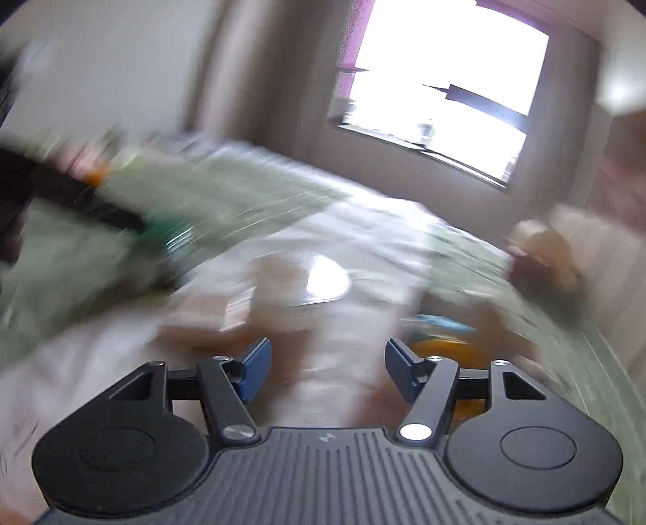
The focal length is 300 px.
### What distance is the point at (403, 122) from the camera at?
Somewhere near 200 centimeters.

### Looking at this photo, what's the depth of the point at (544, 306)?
Its depth is about 69 centimeters.

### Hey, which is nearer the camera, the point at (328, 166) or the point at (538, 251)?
I'd say the point at (538, 251).

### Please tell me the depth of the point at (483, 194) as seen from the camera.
The camera is 187 centimeters from the point at (483, 194).

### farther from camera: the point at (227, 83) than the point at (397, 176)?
no

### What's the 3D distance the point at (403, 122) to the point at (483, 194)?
Roughly 78 centimeters.

